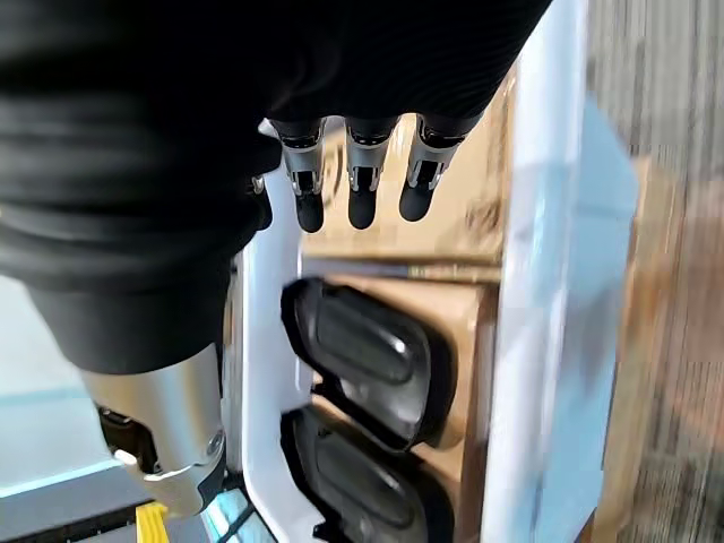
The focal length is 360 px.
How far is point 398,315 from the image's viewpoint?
0.342 m

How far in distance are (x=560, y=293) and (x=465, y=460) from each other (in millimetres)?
188

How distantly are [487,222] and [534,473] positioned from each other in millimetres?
165

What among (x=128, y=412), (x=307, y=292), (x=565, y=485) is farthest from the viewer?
(x=307, y=292)

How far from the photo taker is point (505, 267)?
0.203 m

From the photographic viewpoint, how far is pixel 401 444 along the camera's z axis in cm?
35.5

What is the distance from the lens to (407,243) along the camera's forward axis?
0.312 meters

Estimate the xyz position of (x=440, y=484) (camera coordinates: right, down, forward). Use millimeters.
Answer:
(88, 181, 330)

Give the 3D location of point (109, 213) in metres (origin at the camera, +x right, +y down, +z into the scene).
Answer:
(-0.032, -0.010, 0.049)

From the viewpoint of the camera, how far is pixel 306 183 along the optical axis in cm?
15.6

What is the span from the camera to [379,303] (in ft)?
1.189

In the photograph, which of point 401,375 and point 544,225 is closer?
point 544,225

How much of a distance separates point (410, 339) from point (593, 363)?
0.486 feet

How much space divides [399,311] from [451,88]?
0.279 metres

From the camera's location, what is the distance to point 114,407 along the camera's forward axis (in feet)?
0.216

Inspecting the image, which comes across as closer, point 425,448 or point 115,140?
point 115,140

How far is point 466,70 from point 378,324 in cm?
29.8

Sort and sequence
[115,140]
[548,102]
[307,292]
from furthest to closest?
1. [307,292]
2. [548,102]
3. [115,140]

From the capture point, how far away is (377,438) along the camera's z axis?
0.374m

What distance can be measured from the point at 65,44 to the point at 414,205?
0.458 feet

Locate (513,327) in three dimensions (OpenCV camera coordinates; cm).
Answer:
(9.5, 2.2, 20.2)

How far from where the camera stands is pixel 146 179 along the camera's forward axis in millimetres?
48

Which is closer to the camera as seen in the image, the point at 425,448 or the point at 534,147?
the point at 534,147
